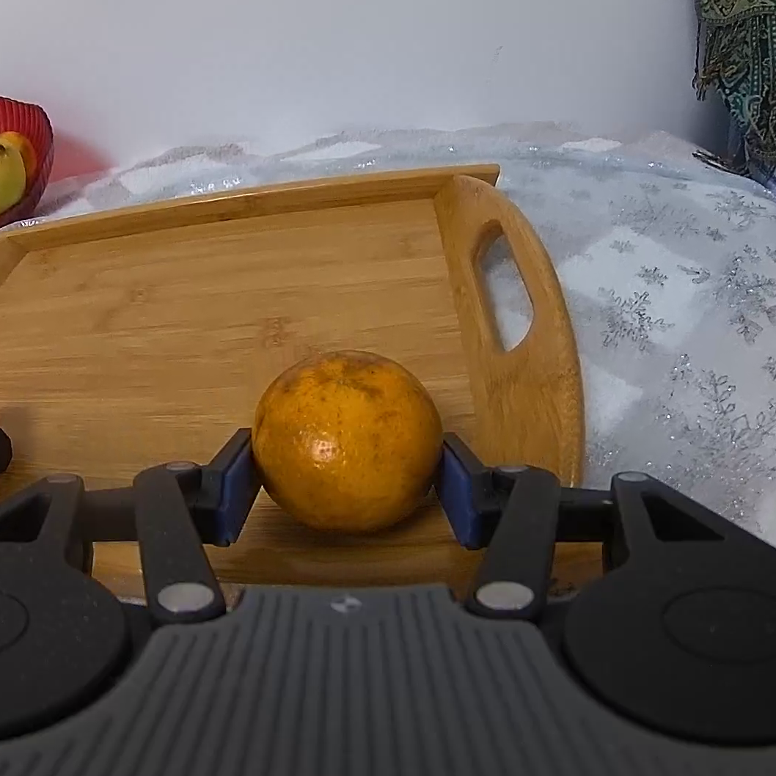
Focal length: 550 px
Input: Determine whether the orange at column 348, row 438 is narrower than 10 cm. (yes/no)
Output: yes
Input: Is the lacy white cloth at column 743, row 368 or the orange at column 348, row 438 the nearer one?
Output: The orange is the nearer one.
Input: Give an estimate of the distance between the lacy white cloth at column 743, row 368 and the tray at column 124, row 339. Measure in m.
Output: They're about 0.296 m apart.
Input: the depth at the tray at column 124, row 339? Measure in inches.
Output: About 10.2 in.
